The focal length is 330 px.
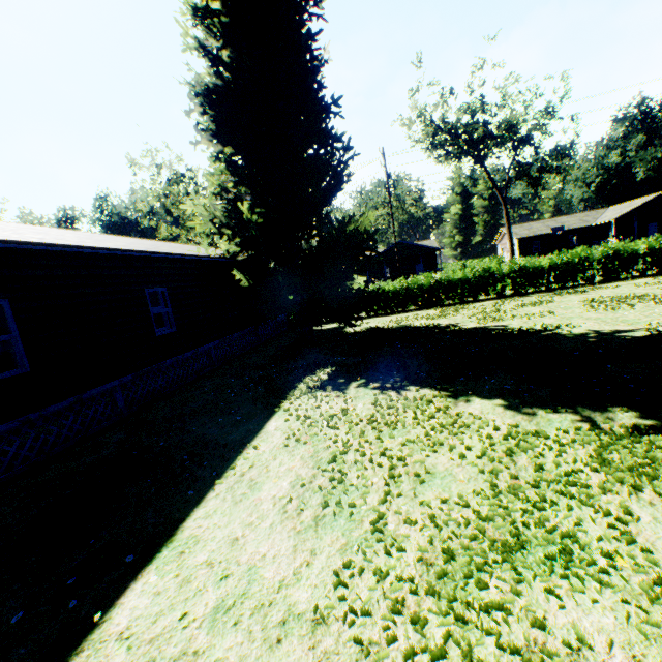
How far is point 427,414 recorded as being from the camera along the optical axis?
20.4 feet

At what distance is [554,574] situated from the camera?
2.85m

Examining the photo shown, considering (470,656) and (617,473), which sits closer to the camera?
(470,656)

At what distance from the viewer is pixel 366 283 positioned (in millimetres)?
52312

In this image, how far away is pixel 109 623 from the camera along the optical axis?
10.2 feet

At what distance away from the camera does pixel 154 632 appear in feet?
9.68

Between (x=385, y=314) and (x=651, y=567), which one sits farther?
(x=385, y=314)

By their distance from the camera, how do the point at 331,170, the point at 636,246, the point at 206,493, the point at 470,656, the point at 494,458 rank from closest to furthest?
the point at 470,656 → the point at 494,458 → the point at 206,493 → the point at 331,170 → the point at 636,246

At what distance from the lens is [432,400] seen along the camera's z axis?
22.3 ft

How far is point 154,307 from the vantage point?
14.2 m

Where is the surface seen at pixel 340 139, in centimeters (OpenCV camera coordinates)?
(46, -894, 1543)

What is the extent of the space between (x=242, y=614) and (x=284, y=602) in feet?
1.26

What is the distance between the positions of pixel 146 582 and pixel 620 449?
5817 millimetres

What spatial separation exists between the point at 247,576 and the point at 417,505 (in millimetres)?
2014

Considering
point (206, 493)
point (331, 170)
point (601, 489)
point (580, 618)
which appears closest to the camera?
point (580, 618)

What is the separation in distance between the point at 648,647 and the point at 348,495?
9.30 ft

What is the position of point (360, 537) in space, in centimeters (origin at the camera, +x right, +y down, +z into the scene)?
(32, 226, 362)

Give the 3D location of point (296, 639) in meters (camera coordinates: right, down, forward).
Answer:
(-0.28, 2.50, 2.68)

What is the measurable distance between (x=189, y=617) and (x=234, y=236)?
12.1 metres

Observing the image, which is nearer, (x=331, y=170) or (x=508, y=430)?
(x=508, y=430)

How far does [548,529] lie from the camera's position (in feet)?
10.7

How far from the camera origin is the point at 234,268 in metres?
12.7

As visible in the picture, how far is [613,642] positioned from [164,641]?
3477 millimetres
